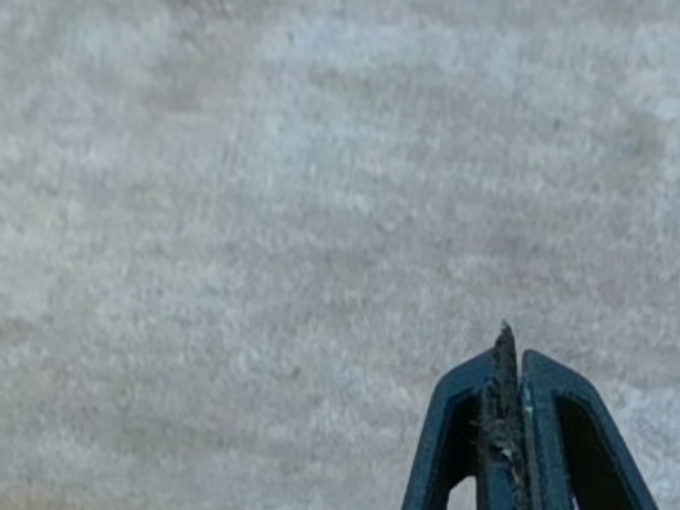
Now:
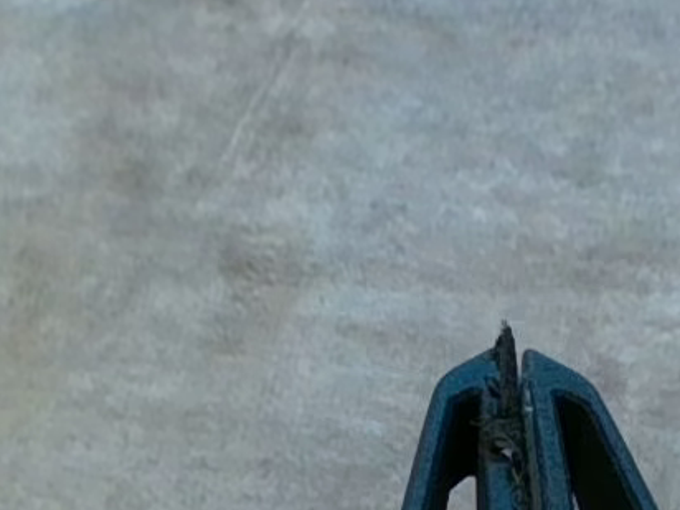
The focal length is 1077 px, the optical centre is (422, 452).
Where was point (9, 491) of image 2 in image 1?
out of view
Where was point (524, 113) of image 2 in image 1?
out of view
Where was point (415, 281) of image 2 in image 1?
[406, 12]
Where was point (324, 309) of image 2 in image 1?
[294, 50]
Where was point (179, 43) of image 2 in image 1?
out of view
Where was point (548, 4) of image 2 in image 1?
out of view
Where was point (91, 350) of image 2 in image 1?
[13, 107]
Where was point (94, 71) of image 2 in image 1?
out of view
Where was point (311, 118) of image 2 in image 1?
out of view
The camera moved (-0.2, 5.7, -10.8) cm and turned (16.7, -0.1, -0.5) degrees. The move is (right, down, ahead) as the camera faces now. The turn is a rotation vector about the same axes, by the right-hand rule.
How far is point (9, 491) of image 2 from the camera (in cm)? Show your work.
In image 1: out of view, so can't triangulate
Depth ≈ 73.7 cm
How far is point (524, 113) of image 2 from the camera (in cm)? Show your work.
In image 1: out of view, so can't triangulate
Depth ≈ 82.3 cm
